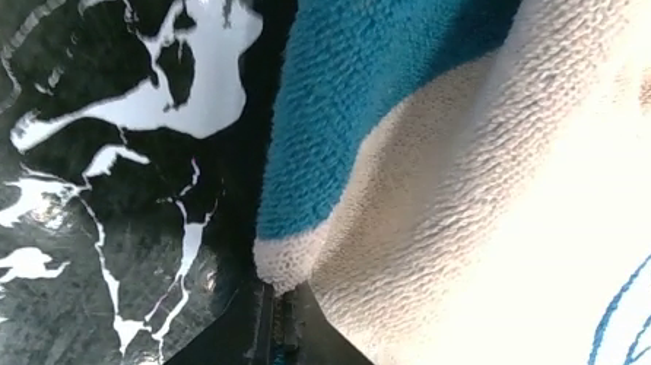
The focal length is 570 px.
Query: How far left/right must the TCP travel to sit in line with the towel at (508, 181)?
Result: 0.052 m right
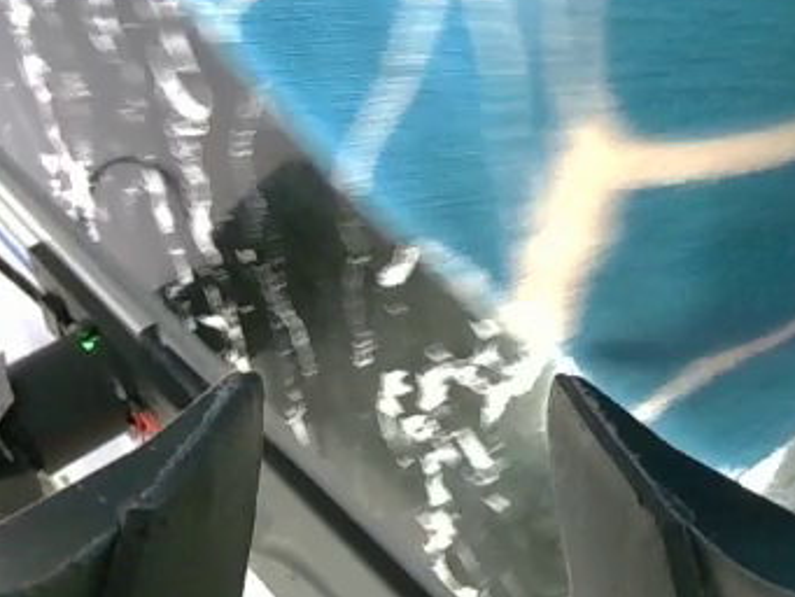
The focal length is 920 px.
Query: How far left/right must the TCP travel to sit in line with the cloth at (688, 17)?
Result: 0.036 m right
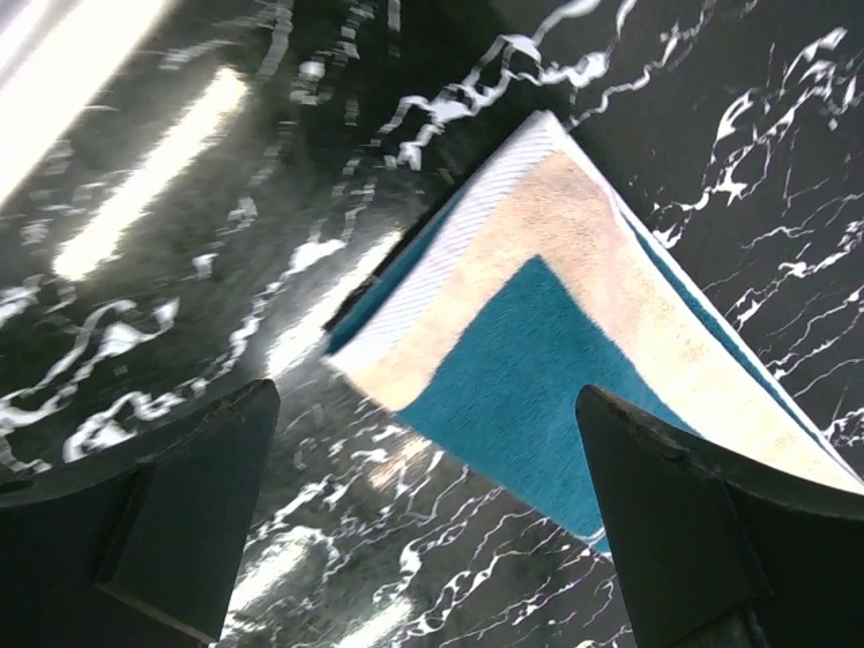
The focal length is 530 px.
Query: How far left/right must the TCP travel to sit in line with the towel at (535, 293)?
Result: 0.056 m right
